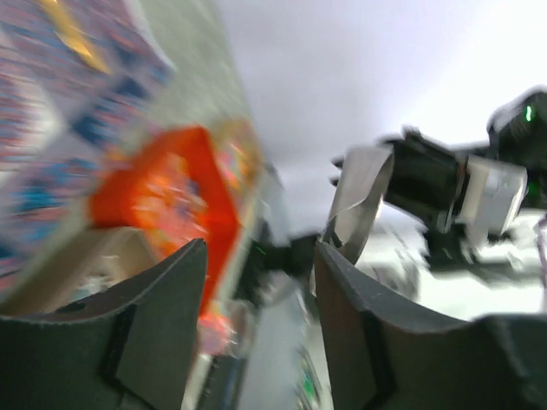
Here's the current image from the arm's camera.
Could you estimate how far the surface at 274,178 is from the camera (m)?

0.92

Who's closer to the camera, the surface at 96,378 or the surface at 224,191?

surface at 96,378

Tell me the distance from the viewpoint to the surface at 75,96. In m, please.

0.31

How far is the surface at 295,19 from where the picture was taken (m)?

0.69

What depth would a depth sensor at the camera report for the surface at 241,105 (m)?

0.73

